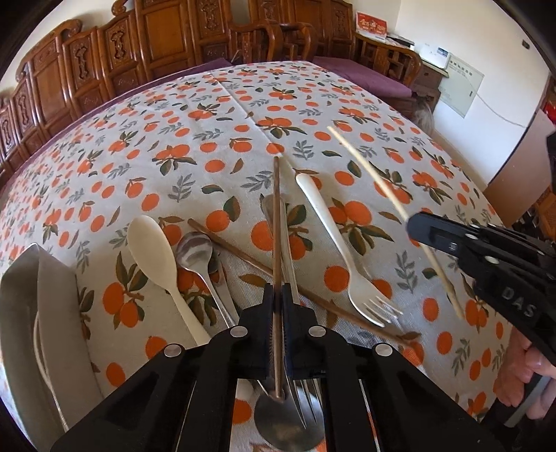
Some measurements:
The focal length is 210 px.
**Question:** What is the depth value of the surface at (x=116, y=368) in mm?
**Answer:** 104

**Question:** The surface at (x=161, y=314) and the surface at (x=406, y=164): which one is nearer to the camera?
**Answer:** surface at (x=161, y=314)

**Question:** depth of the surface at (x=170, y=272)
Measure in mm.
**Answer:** 144

